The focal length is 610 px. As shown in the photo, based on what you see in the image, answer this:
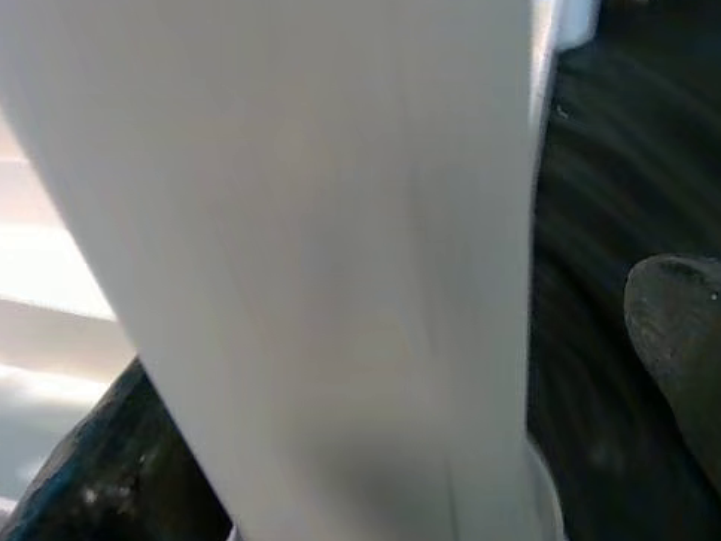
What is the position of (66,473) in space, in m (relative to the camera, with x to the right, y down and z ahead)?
(-0.030, 0.020, 0.064)

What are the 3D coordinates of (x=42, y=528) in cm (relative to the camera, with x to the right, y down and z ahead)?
(-3.0, 2.4, 6.0)

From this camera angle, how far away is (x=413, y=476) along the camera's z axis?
0.217 feet

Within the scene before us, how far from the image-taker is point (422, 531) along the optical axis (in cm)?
6.8

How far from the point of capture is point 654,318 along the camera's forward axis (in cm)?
8.9

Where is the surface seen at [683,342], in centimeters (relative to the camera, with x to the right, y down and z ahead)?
(4.5, 1.0, 8.2)

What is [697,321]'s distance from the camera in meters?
0.077

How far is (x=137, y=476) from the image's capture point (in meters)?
0.064

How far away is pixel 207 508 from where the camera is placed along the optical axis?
7.0 cm

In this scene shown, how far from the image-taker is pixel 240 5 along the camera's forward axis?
58 mm

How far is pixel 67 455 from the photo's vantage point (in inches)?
2.61

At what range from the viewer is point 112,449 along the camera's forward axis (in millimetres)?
64
